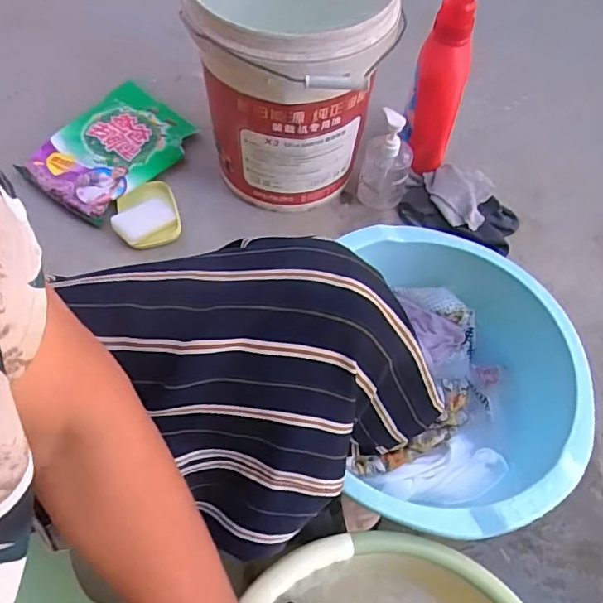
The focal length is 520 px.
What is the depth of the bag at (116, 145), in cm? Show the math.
Edge pixels: (51, 199), (167, 105)
Physical size ~ 28.4 cm
Size in pixels = sqrt((167 - 51)**2 + (199 - 105)**2) = 149 px
Depth = focal length * physical size / size in pixels = 520 * 28.4 / 149 = 99.1 cm
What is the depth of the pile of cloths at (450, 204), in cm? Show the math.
Edge pixels: (405, 187), (519, 223)
Physical size ~ 22.0 cm
Size in pixels = sqrt((519 - 405)**2 + (223 - 187)**2) = 120 px
Depth = focal length * physical size / size in pixels = 520 * 22.0 / 120 = 95.3 cm
